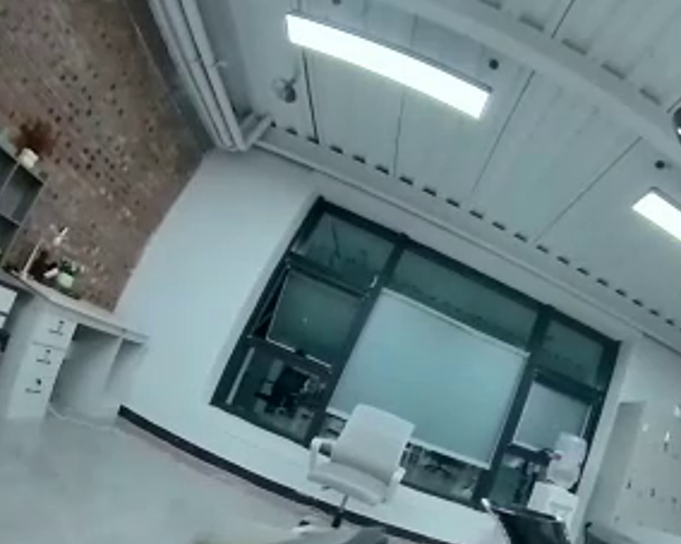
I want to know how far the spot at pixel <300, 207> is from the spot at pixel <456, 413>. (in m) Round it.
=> Going straight from the spot at pixel <300, 207> to the spot at pixel <456, 413> covers 2.35 m.
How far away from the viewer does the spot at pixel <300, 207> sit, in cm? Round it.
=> Seen from the camera, the spot at pixel <300, 207> lies at a depth of 348 cm.
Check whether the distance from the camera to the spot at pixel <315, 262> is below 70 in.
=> No.
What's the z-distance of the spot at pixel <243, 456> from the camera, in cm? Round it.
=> From the lens, the spot at pixel <243, 456> is about 283 cm away.
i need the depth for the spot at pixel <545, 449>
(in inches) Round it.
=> The range from the camera to the spot at pixel <545, 449> is 108 in.
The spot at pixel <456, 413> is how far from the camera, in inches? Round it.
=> From where the picture was taken, the spot at pixel <456, 413> is about 117 in away.
